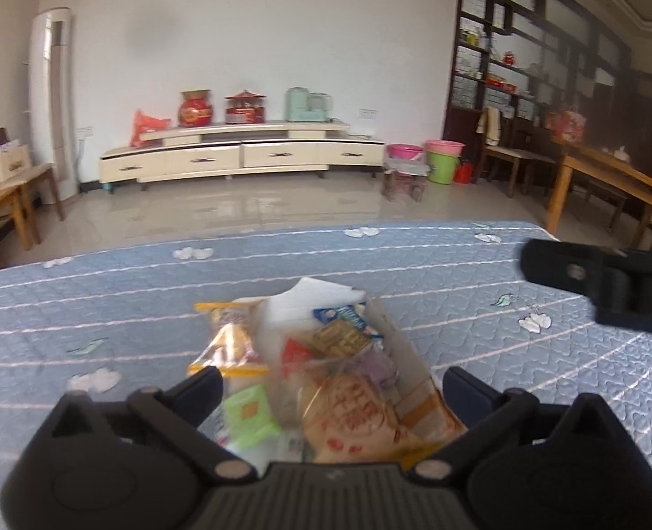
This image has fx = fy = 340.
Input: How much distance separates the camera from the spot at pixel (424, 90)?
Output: 2.64 m.
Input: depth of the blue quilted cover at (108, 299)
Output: 0.40 m.
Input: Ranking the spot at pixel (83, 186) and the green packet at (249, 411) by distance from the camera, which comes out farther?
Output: The spot at pixel (83, 186).
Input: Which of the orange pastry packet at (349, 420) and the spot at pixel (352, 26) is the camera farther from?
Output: The spot at pixel (352, 26).
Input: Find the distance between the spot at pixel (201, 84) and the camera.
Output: 2.28 m.
